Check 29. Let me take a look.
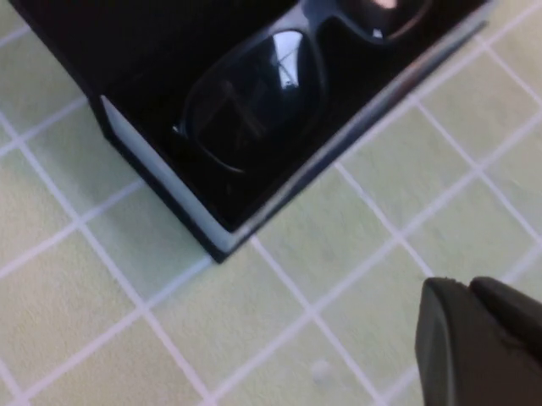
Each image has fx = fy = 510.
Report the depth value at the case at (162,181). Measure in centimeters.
I'd say 18.3 centimeters.
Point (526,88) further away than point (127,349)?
Yes.
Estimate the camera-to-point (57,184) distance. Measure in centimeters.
Close to 19.3 centimeters.
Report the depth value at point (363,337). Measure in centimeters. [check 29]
18.8 centimeters from the camera.
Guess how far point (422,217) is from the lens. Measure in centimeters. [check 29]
20.3 centimeters from the camera.
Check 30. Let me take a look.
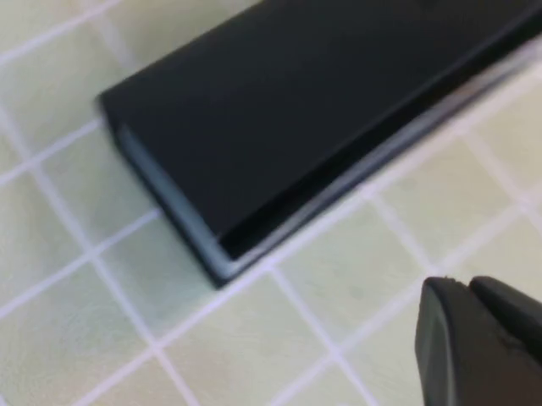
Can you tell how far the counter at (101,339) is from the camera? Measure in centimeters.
It's 17.1 centimeters away.
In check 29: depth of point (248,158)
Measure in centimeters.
17.5 centimeters from the camera.
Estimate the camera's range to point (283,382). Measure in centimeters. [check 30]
Point (283,382) sits about 17.3 centimeters away.
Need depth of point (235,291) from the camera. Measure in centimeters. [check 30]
Roughly 17.9 centimeters.
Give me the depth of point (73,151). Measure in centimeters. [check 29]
Close to 19.7 centimeters.
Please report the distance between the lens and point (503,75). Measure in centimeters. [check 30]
Its depth is about 20.1 centimeters.
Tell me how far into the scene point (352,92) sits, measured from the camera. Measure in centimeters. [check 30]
Somewhere near 15.6 centimeters.
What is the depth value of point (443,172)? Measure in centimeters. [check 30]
Around 19.7 centimeters.
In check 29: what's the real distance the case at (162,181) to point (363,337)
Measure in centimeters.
Estimated: 9.3 centimeters.
